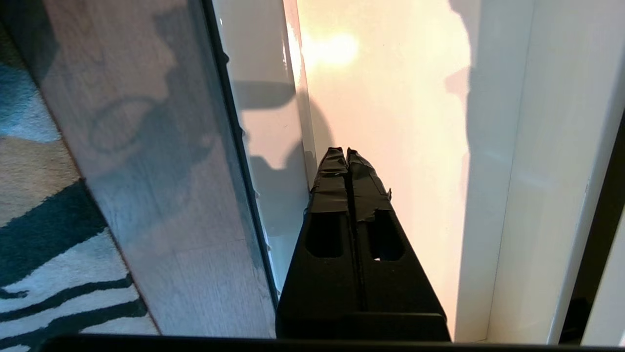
does the point at (116, 28) sit closer to the lens than the point at (40, 300) does
A) No
B) Yes
B)

From the camera, how far is the point at (1, 156)?
A) 72.4 centimeters
B) 43.4 centimeters
C) 120.8 centimeters
B)

please estimate depth for the point at (153, 94)
A) 22.5 centimeters
B) 45.6 centimeters
C) 92.4 centimeters
D) 187.3 centimeters
B)

